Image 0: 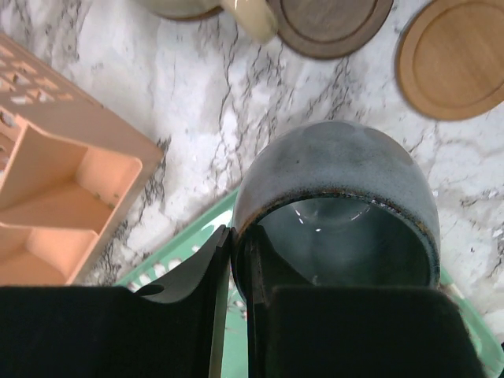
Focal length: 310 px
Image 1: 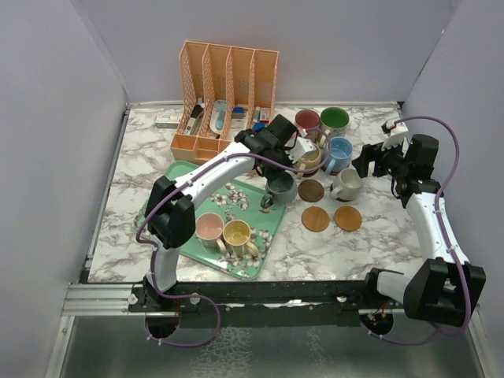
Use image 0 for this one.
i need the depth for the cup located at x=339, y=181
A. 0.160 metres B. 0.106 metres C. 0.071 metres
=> B
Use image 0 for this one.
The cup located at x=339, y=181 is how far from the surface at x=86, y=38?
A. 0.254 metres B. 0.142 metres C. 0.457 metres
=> A
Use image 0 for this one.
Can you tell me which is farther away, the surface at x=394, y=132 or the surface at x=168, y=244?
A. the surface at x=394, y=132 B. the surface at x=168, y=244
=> B
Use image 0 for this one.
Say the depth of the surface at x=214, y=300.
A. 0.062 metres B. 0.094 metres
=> B
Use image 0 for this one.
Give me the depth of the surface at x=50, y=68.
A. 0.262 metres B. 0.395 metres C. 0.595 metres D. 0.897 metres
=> A
